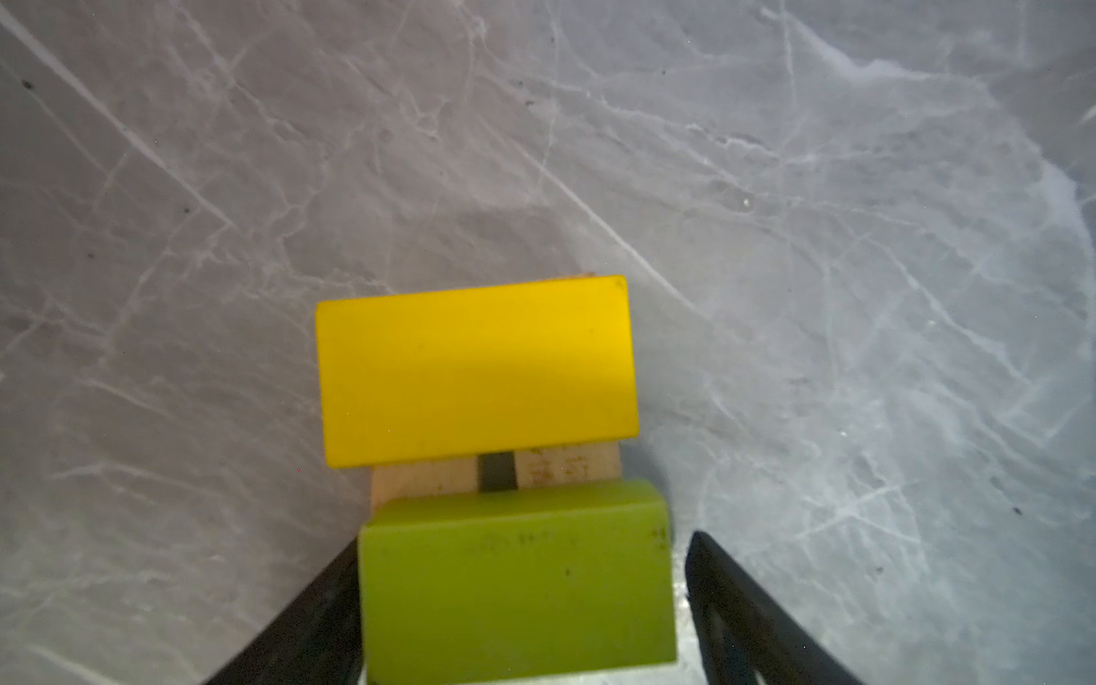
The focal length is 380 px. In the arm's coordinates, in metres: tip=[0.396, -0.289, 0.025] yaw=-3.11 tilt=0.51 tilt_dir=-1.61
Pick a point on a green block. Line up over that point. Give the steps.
Green block: at (511, 583)
Where the gripper would land: (531, 558)
Error right in the image ≈ -0.005 m
Error up in the image ≈ 0.006 m, ignoring height (the point only appears below the landing spot because of the viewpoint)
Image right, in the arm's axes = (cos(yaw), sin(yaw)) = (cos(-3.11), sin(-3.11)) = (-1.000, -0.032)
Image up, in the arm's axes = (-sin(yaw), cos(yaw)) = (0.032, -1.000)
Move = error right * image right + error up * image up = -0.005 * (-1.000, -0.032) + 0.006 * (0.032, -1.000) = (0.005, -0.006) m
Target = tip + move = (0.396, -0.289) + (0.005, -0.006) = (0.401, -0.295) m
Length of the move = sqrt(0.005^2 + (-0.006)^2) = 0.008 m
Lined up before moving (within 0.02 m)? 0.008 < 0.02, so yes
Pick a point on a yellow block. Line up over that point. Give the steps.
Yellow block: at (481, 369)
Where the gripper would land: (531, 558)
Error right in the image ≈ -0.011 m
Error up in the image ≈ 0.043 m
Image right, in the arm's axes = (cos(yaw), sin(yaw)) = (cos(-3.11), sin(-3.11)) = (-1.000, -0.032)
Image up, in the arm's axes = (-sin(yaw), cos(yaw)) = (0.032, -1.000)
Move = error right * image right + error up * image up = -0.011 * (-1.000, -0.032) + 0.043 * (0.032, -1.000) = (0.012, -0.043) m
Target = tip + move = (0.396, -0.289) + (0.012, -0.043) = (0.408, -0.332) m
Length of the move = sqrt(0.012^2 + (-0.043)^2) = 0.045 m
Lined up before moving (within 0.02 m)? 0.045 >= 0.02, so no
